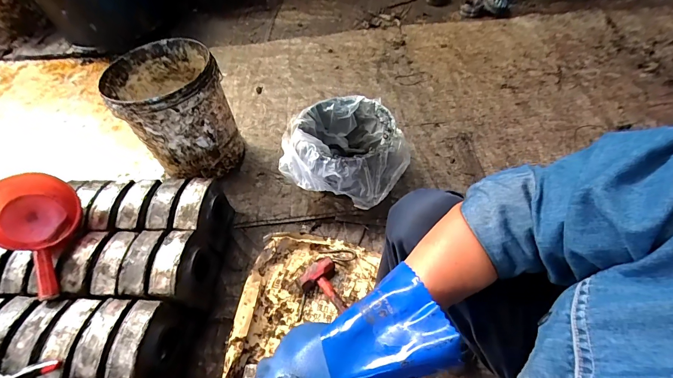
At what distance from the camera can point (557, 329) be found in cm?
25.5

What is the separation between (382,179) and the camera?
0.878 m

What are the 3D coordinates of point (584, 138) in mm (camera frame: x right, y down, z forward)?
(728, -149, 951)

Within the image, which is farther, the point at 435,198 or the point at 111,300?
the point at 111,300

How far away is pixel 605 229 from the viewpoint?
24.3 centimetres

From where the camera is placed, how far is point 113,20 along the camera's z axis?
1.470 meters

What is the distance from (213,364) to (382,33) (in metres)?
1.241

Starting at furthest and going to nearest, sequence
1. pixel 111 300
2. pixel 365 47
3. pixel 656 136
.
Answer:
pixel 365 47
pixel 111 300
pixel 656 136

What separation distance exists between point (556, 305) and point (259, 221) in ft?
2.661

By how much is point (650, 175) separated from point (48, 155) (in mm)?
1680

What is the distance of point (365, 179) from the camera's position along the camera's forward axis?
2.854 feet

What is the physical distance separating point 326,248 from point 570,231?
2.257 ft

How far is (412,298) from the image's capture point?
313 mm

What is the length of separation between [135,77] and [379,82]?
79.1 cm

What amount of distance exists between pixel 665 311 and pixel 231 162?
1014 millimetres

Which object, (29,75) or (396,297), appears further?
(29,75)

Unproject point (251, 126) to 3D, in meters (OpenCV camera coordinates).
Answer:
(-0.312, -0.232, 1.197)

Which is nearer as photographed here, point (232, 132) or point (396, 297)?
point (396, 297)

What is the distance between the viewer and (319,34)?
1.450 meters

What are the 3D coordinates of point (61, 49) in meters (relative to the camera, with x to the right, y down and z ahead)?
(-1.291, -0.653, 1.523)

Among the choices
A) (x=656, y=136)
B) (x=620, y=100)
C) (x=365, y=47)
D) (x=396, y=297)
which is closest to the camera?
(x=656, y=136)

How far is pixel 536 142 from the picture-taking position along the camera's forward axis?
0.972 metres

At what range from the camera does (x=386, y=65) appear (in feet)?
3.983
